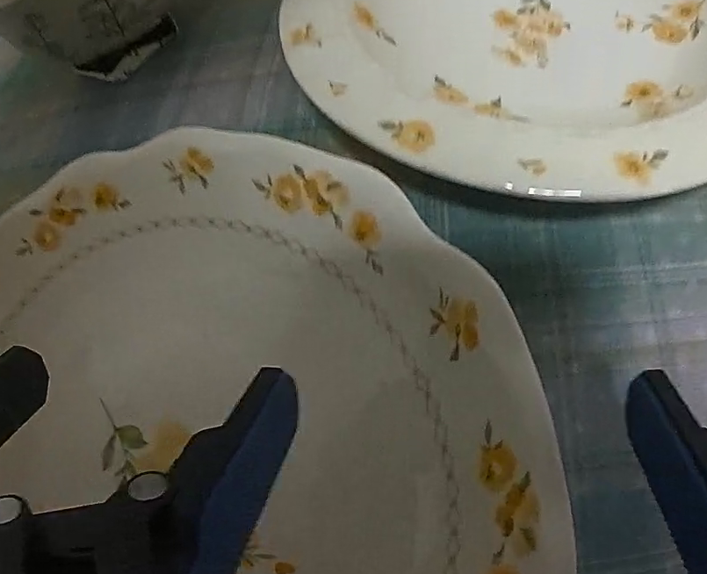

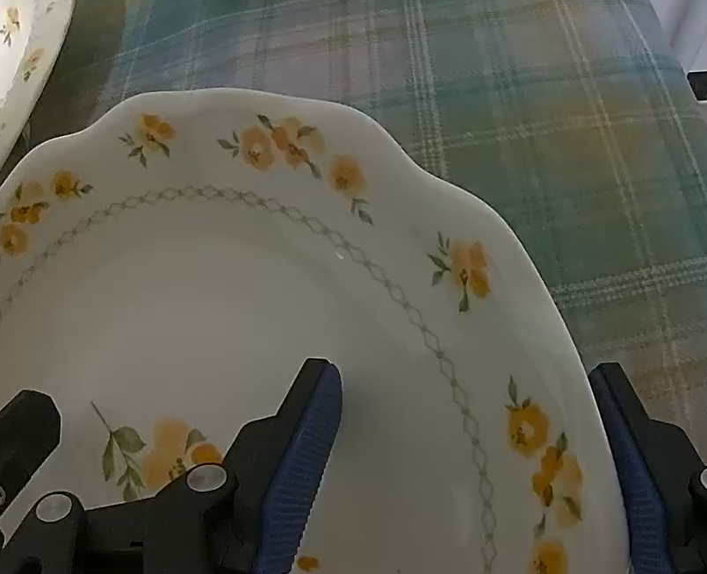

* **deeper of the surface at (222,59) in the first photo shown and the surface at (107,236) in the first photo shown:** surface at (222,59) in the first photo shown
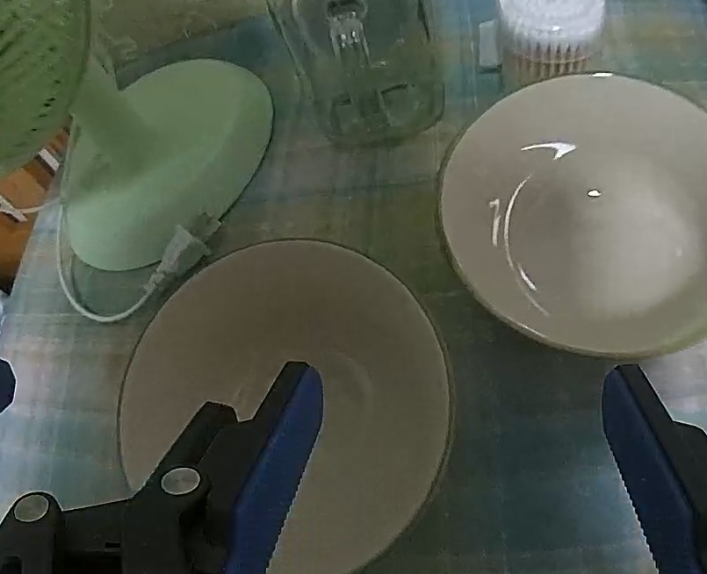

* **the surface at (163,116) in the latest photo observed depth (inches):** 13
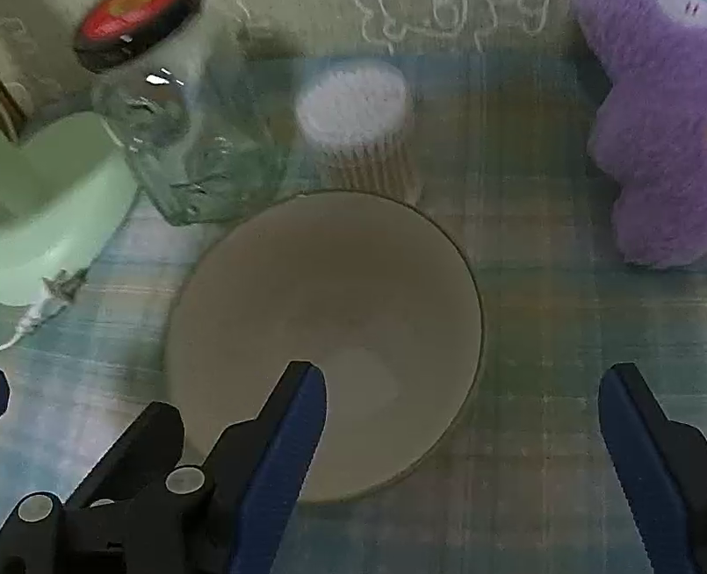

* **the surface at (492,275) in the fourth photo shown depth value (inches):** 11
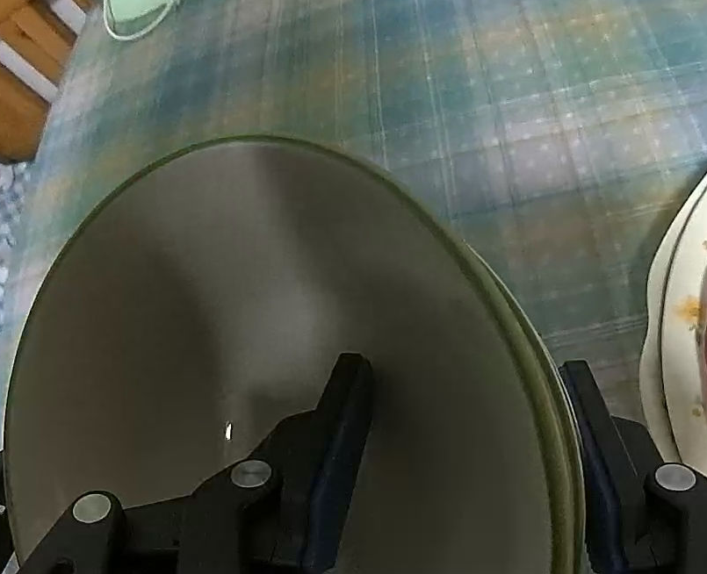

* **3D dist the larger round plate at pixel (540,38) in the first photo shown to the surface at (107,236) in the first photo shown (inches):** 7
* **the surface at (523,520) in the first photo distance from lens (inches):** 4
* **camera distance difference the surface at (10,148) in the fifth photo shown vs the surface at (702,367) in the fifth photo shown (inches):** 28
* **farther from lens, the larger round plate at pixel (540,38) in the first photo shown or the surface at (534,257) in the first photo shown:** larger round plate at pixel (540,38) in the first photo shown
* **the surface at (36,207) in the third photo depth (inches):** 24
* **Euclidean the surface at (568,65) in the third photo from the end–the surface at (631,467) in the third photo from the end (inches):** 8
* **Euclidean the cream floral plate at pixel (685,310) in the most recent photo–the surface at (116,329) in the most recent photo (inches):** 7
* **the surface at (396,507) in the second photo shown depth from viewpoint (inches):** 5
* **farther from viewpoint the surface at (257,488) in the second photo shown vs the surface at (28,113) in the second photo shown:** surface at (28,113) in the second photo shown
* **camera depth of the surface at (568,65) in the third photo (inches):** 9
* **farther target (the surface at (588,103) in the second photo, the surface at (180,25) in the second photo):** surface at (180,25) in the second photo
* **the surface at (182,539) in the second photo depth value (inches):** 3
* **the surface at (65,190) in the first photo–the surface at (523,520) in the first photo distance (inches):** 7
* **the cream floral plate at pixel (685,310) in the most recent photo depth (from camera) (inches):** 7
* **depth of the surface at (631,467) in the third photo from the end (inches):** 4
